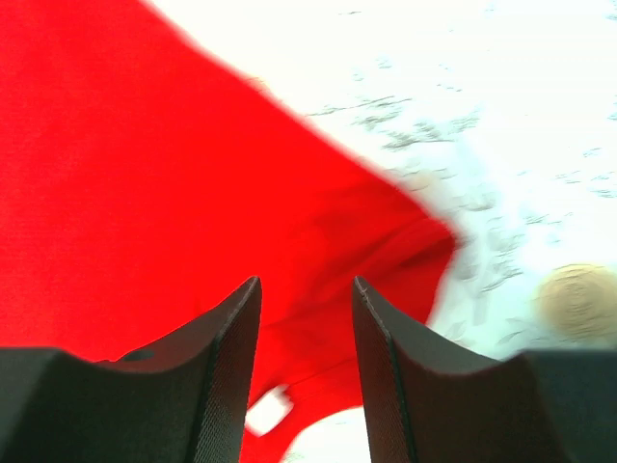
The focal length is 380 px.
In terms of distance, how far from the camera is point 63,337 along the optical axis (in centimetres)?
27.8

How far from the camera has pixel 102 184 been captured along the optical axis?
24.1 cm

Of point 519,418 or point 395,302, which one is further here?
point 395,302

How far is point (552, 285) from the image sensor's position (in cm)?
18.2

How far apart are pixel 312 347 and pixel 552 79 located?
179 millimetres

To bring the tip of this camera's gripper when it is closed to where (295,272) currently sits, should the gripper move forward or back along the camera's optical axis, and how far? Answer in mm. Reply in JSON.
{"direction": "forward", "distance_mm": 61}

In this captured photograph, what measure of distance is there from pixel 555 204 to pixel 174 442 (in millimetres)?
185

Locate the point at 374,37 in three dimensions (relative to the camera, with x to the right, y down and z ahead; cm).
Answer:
(3.2, -9.6, 18.3)

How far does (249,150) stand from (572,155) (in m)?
0.157

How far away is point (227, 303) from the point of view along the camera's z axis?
0.372ft

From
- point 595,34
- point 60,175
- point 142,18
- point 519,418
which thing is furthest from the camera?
point 60,175

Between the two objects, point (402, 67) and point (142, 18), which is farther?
point (142, 18)

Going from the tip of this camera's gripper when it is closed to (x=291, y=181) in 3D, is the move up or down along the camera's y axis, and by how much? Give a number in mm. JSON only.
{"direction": "up", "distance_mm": 48}

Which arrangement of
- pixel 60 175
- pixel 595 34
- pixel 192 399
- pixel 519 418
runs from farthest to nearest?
pixel 60 175, pixel 595 34, pixel 192 399, pixel 519 418

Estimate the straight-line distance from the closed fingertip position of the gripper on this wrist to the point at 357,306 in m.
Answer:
0.030

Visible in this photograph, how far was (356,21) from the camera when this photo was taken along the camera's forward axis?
18.4cm

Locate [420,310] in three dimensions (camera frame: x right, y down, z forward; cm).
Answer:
(5.8, 3.9, 19.6)

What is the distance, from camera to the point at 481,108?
17.6 centimetres

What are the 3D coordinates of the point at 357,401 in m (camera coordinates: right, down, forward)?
(0.028, 0.097, 0.220)

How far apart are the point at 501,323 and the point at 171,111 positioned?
0.214m

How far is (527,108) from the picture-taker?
17.1cm

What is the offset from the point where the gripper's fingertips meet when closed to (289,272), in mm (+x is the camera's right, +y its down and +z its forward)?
(-9, 1, 62)

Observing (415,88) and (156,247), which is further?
(156,247)

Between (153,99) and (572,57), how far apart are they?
0.693 feet

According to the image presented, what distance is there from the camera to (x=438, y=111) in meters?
0.181

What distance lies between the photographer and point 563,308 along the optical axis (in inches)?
7.21

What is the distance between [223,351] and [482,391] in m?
0.055
